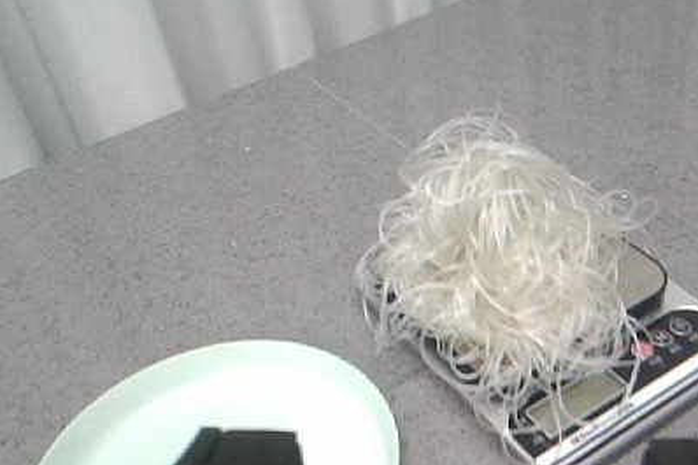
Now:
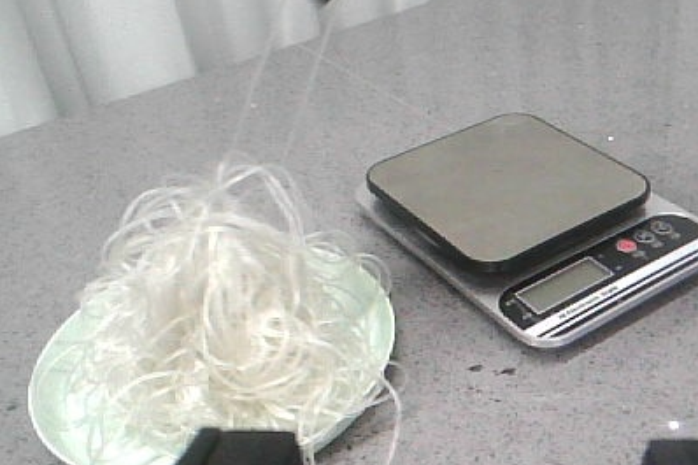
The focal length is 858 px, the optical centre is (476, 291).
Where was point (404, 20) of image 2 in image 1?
[404, 36]
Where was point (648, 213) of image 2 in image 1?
[665, 307]
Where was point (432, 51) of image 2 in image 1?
[434, 78]
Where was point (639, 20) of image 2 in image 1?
[653, 39]
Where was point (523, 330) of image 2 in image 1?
[534, 458]
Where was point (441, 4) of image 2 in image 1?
[443, 15]
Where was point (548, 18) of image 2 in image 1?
[556, 36]
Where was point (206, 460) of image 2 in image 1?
on the gripper
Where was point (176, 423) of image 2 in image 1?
out of view
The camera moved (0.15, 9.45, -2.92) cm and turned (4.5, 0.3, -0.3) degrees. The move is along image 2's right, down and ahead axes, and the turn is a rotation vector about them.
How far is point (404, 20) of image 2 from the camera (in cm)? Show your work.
Match in image 1: (404, 36)
Lens distortion: small
Without the rotation = (404, 36) rotated by (-4.5, -0.3, 0.3) degrees = (402, 107)
Shift in y = 107 - 20 = 87 px
Pixels from centre = 107 - 291 = -184 px
Depth = (focal length * move down - pixels from centre * move ahead) / shift = (858 * 9.45 - (-184) * (-2.92)) / 87 = (8108.1 - 537.28) / 87 = 7570.82 / 87 = 87.0 cm
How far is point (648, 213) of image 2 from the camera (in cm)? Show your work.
Match in image 1: (665, 307)
Lens distortion: small
Without the rotation = (665, 307) rotated by (-4.5, -0.3, 0.3) degrees = (661, 376)
Shift in y = 376 - 213 = 163 px
Pixels from centre = 376 - 291 = 85 px
Depth = (focal length * move down - pixels from centre * move ahead) / shift = (858 * 9.45 - 85 * (-2.92)) / 163 = (8108.1 - (-248.2)) / 163 = 8356.3 / 163 = 51.3 cm
